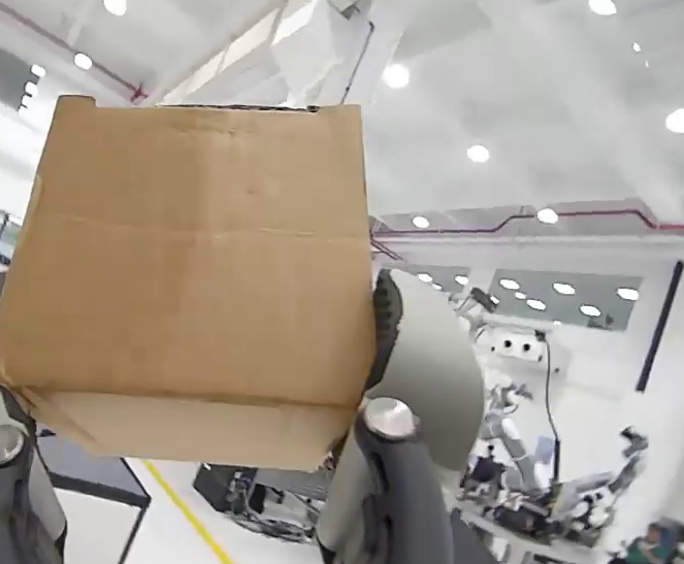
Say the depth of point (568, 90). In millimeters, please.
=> 4957 millimeters
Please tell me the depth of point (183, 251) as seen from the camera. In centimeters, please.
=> 10.5 centimeters
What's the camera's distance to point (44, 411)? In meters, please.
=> 0.093 meters
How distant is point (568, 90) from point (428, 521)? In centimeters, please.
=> 552.9 centimeters
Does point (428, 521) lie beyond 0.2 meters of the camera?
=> no
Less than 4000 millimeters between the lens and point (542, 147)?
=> no
